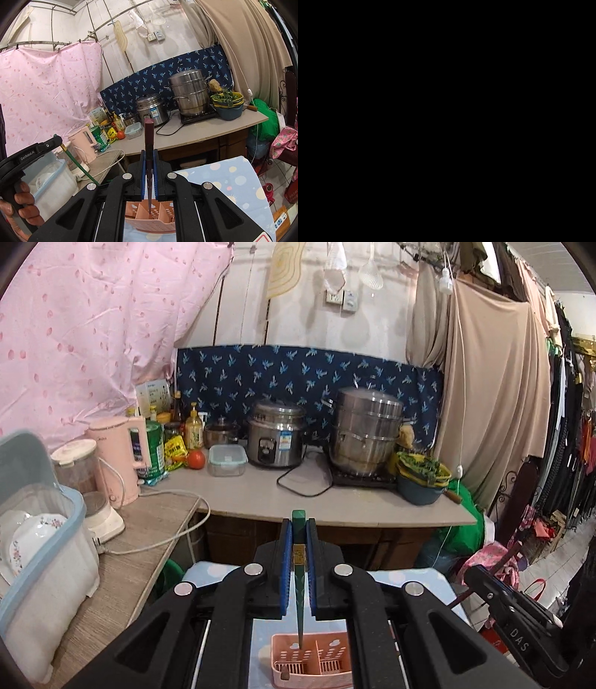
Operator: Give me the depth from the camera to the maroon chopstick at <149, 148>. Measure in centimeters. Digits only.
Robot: 9.9
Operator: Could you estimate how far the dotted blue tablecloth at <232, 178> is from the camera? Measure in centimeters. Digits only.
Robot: 32.1
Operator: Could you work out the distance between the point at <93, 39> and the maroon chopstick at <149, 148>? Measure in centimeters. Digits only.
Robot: 156.9
